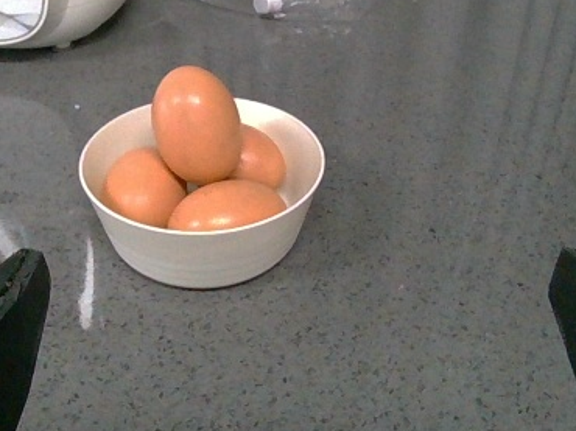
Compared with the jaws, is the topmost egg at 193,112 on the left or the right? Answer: left
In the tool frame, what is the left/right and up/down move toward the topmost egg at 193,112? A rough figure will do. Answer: left 3 centimeters and down 7 centimeters
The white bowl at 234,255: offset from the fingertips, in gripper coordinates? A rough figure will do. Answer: left 1 centimeter, down 12 centimeters and forward 13 centimeters
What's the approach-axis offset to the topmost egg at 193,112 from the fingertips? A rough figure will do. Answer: 18 centimeters
